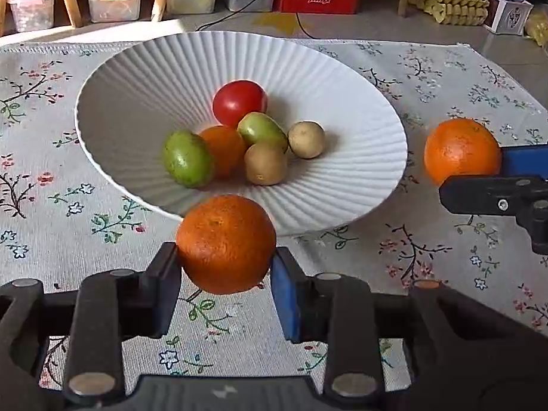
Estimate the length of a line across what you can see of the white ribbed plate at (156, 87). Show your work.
Real span ~ 20.6 cm
Edges: (77, 102), (405, 158)
Span in the image = sqrt((405 - 77)**2 + (158 - 102)**2) = 333 px
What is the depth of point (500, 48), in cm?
146.1
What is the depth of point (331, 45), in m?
0.468
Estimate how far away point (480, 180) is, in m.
0.177
